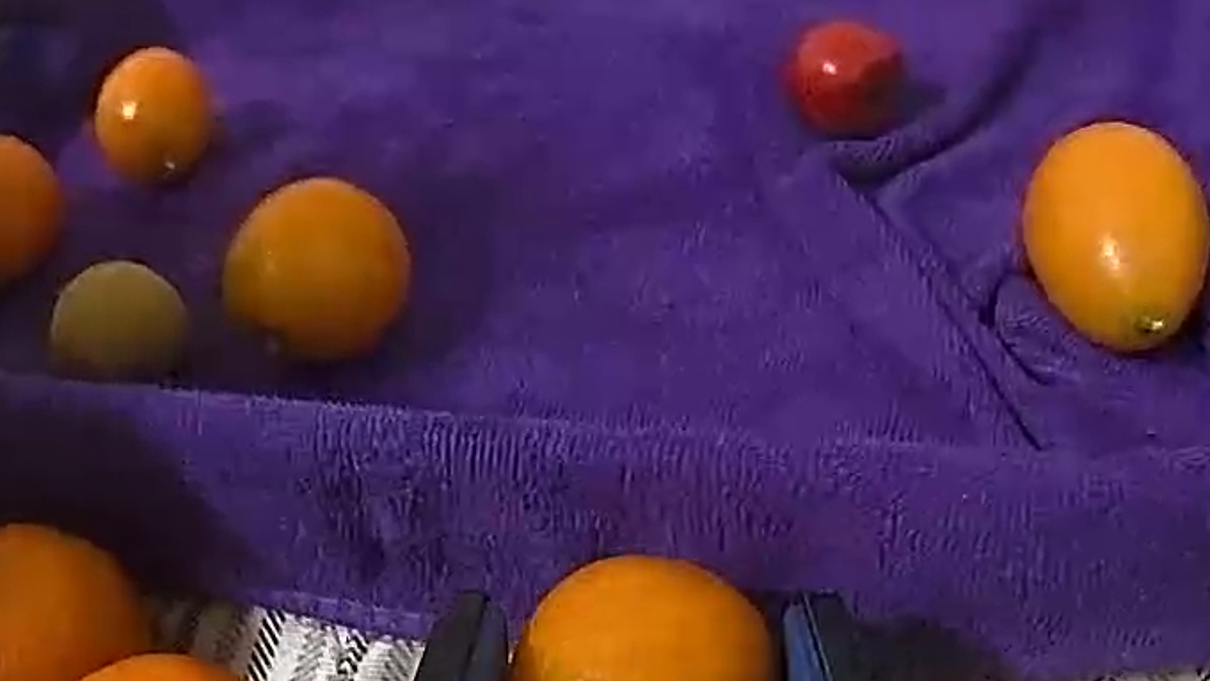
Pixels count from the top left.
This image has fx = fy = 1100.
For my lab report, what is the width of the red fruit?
2.5 cm
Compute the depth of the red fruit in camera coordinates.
21.4 cm
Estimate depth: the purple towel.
18.6 cm
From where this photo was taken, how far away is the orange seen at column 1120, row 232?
15.7 cm
